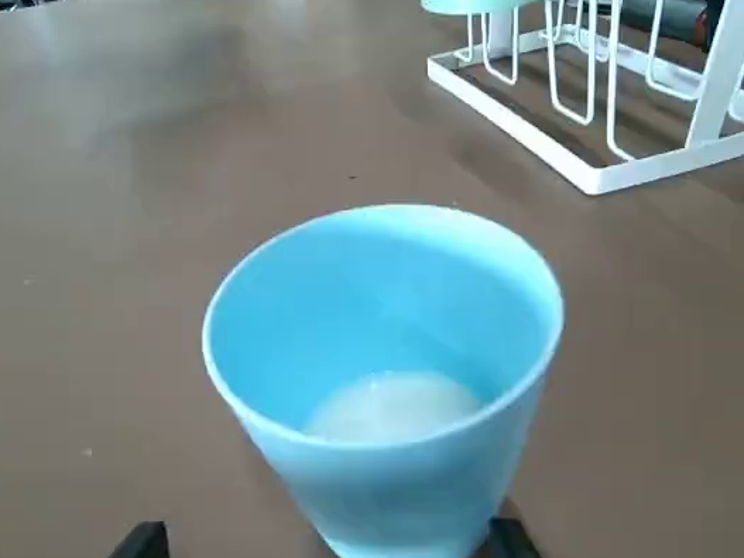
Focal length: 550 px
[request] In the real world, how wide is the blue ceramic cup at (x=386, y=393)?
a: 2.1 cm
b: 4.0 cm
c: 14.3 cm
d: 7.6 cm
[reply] d
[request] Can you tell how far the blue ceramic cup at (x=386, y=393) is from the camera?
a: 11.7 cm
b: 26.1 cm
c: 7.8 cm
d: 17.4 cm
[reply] d
